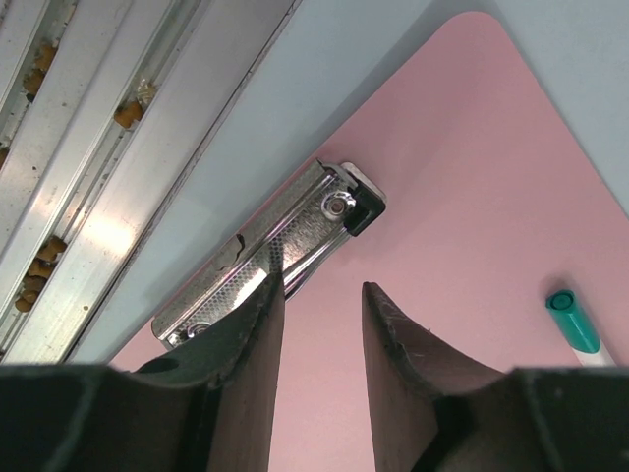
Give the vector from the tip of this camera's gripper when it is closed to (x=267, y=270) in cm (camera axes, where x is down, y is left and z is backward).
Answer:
(-0.6, 2.0, -0.1)

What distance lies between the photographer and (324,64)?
12.7 cm

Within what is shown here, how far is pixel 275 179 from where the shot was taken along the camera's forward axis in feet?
0.47

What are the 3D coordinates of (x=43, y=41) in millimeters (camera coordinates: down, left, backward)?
(-74, 103, -164)

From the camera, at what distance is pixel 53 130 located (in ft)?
0.57

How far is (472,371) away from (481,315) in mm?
118

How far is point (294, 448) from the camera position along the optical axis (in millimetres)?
210

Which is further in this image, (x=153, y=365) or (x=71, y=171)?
(x=71, y=171)

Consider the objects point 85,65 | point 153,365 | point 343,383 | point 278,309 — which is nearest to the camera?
point 153,365

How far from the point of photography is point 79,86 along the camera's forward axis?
0.17 m

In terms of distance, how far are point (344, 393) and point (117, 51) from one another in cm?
16.4

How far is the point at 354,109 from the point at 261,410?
93 mm

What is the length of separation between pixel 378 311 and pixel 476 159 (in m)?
0.07

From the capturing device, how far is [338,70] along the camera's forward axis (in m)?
0.13

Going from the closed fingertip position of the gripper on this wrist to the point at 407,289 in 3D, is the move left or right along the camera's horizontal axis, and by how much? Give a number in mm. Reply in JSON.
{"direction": "right", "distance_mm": 34}

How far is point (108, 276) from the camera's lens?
17.2cm

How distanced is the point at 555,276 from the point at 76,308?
0.20 metres

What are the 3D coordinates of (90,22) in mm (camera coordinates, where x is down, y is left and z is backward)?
(-79, 83, -158)

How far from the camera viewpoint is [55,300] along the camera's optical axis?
17.8 cm

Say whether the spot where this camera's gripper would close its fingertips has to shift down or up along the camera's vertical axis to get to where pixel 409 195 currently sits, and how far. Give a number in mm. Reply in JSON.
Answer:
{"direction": "up", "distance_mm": 33}

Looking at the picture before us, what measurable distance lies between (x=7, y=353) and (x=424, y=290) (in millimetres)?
188

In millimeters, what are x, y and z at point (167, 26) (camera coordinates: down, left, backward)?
(-68, 47, -137)

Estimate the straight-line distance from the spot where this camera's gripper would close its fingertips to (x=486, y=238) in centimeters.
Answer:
6.6

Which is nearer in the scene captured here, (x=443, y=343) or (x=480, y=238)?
(x=443, y=343)

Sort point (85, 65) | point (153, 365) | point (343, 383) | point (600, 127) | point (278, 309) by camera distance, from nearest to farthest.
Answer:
point (153, 365)
point (278, 309)
point (600, 127)
point (85, 65)
point (343, 383)

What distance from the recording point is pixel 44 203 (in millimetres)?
161

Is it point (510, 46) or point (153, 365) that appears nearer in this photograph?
point (153, 365)
